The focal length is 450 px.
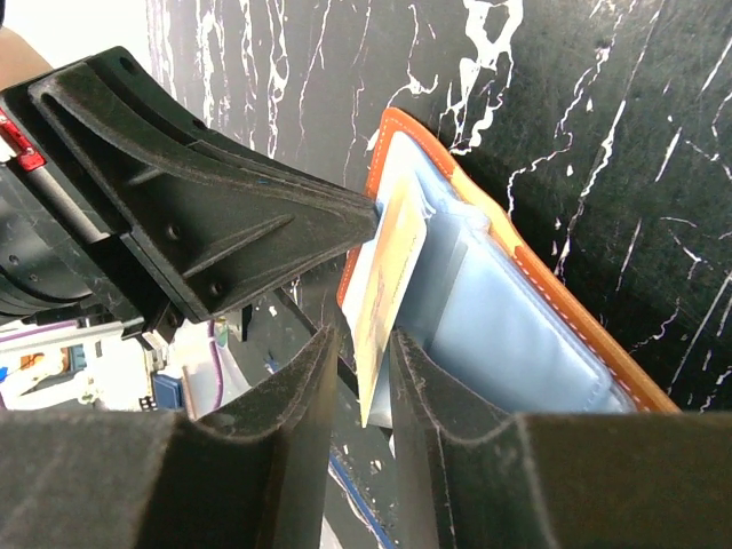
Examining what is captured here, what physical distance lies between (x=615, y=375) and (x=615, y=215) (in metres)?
0.042

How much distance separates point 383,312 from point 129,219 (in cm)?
9.3

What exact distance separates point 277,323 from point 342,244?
6.79 inches

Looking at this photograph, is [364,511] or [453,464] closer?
[453,464]

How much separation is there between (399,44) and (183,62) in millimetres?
337

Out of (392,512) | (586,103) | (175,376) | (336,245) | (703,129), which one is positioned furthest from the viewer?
(175,376)

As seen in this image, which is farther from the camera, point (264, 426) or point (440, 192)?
point (440, 192)

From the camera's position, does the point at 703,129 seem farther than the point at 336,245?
No

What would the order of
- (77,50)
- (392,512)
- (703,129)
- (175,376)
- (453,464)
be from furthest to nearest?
(175,376)
(77,50)
(392,512)
(703,129)
(453,464)

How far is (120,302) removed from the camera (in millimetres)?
164

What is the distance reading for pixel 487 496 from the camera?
45mm

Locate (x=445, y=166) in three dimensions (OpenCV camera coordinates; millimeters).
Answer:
(27, -38, 151)

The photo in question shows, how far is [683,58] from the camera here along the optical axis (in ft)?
0.318

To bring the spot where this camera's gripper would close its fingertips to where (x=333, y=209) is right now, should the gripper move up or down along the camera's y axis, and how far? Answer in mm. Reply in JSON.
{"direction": "up", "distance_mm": 47}

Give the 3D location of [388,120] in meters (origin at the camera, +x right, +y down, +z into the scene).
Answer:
(0.009, -0.064, 0.182)

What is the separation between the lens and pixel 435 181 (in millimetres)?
140

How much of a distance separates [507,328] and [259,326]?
0.290 m

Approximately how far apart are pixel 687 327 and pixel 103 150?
0.581 ft

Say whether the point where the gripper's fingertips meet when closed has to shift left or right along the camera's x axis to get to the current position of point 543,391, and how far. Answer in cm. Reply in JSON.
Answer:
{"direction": "right", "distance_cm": 4.5}

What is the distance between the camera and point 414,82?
168 mm

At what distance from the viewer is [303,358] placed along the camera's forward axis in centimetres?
11.3

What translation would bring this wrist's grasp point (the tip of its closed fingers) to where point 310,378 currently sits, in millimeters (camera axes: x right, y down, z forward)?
(-11, 2, -51)

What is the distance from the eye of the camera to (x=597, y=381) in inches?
3.85

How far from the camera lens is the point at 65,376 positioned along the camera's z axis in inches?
51.00

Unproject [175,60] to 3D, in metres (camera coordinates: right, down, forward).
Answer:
(-0.192, -0.220, 0.447)

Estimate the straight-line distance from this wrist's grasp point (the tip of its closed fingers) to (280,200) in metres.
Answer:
0.062

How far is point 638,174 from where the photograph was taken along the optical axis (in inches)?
4.27
